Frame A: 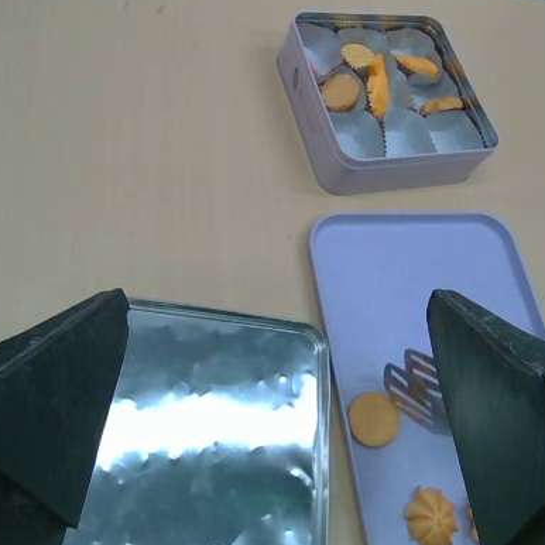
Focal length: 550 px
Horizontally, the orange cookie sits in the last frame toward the right.
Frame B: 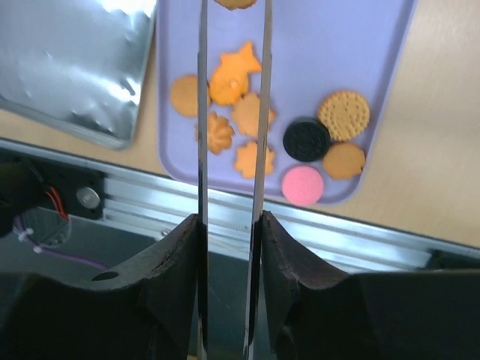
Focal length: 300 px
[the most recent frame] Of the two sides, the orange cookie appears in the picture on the right.
